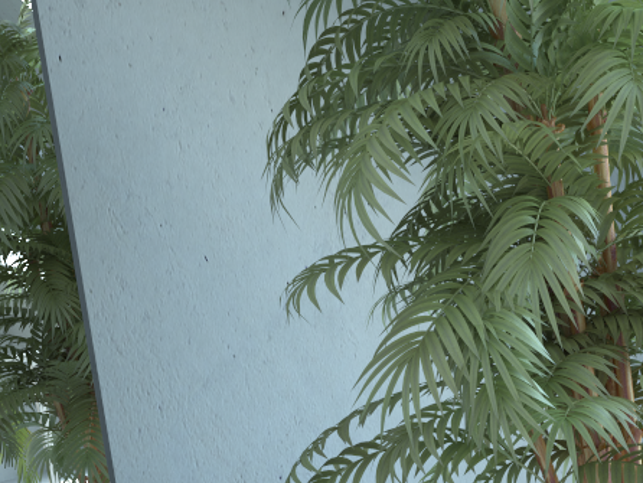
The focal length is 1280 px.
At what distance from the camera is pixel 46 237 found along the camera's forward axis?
2.68 metres

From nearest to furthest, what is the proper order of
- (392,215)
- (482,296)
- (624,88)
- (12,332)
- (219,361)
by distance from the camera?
(624,88) < (482,296) < (12,332) < (219,361) < (392,215)

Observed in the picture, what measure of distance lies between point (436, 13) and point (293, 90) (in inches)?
37.0

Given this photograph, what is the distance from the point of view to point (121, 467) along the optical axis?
2.70 metres

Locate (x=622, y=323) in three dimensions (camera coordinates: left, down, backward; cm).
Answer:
(-45, 12, -188)

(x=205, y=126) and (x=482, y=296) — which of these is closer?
(x=482, y=296)

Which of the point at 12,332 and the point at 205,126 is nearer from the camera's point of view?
the point at 12,332

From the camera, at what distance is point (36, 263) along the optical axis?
2662 millimetres

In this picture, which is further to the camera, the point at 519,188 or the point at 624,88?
the point at 519,188

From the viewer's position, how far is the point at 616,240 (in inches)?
79.6

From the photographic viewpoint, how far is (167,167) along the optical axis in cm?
282

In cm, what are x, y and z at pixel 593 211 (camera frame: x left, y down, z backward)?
(-39, -4, -183)

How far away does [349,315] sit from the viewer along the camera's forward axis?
119 inches

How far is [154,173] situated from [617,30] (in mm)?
1365

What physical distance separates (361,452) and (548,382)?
339 millimetres

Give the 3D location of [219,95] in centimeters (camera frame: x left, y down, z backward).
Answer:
(23, -33, -290)

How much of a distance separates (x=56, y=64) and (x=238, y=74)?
0.43 meters

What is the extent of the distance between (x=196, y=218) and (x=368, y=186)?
128 cm

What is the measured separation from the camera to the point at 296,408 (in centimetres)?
293

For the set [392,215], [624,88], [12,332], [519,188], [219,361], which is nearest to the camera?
[624,88]

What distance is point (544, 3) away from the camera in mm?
1926

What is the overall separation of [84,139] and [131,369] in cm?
50

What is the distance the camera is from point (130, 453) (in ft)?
8.90
